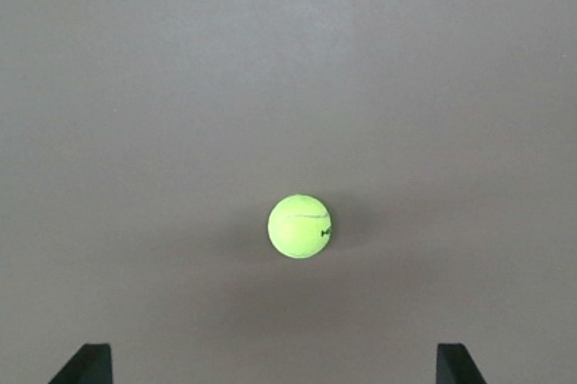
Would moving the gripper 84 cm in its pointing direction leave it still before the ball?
no

